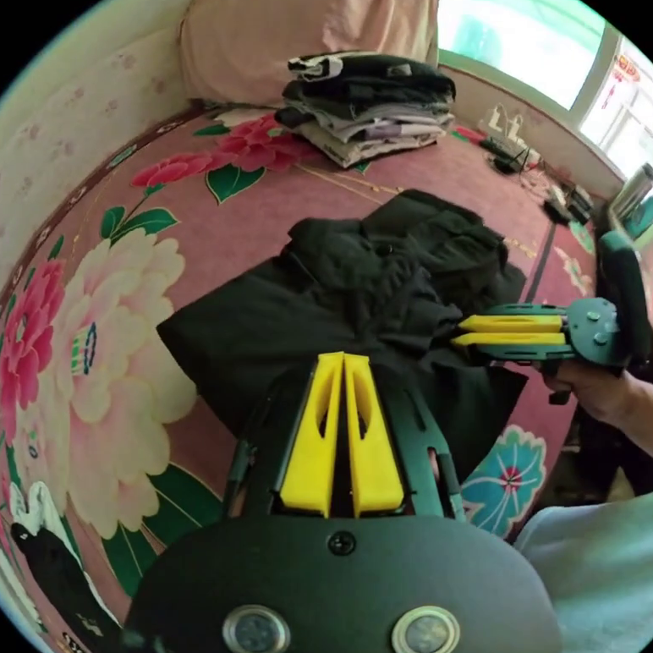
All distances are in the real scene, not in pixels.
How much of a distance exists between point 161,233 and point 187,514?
51.8 centimetres

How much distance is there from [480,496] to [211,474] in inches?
13.64

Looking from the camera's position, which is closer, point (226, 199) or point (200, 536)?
point (200, 536)

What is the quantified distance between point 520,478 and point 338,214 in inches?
20.78

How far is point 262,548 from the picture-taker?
0.125 feet

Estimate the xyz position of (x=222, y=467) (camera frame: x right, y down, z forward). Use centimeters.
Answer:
(-12.9, 16.3, 23.9)

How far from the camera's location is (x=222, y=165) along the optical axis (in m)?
0.54

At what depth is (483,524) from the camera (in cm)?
19.5

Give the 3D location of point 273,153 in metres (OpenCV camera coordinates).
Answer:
(-0.147, -0.468, 0.551)

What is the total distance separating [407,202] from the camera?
39.1cm

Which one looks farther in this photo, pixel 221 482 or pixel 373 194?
pixel 373 194

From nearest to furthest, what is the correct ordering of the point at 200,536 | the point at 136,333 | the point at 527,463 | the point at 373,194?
the point at 200,536 → the point at 527,463 → the point at 136,333 → the point at 373,194

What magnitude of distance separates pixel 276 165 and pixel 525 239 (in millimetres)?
610

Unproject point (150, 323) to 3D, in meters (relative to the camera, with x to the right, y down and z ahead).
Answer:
(-0.290, -0.014, 0.337)

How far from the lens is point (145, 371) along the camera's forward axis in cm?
30.0

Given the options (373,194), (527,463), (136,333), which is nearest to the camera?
(527,463)

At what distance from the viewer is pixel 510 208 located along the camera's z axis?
0.46 metres

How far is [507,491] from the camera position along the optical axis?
21.3 centimetres

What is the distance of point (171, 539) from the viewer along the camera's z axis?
0.19 m

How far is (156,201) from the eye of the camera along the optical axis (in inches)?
19.55

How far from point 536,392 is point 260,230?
542mm

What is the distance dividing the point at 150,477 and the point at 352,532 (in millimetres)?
347

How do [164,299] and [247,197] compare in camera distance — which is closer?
[164,299]
